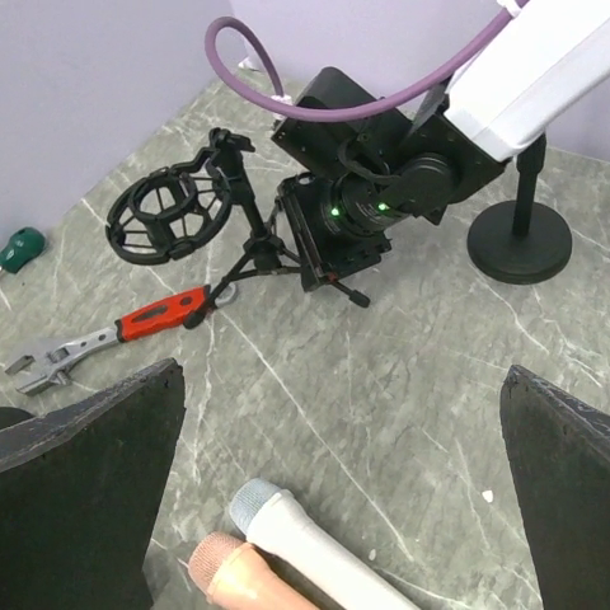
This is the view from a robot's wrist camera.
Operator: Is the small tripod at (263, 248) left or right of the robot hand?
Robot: Left
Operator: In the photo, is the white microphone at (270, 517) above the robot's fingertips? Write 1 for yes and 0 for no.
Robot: 0
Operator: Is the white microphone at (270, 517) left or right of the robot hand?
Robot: Left
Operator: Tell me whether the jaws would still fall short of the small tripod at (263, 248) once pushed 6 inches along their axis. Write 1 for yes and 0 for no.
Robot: 1
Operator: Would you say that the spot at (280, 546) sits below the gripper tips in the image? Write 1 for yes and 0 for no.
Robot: 1
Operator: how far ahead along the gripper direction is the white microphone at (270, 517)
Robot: Roughly 60 millimetres
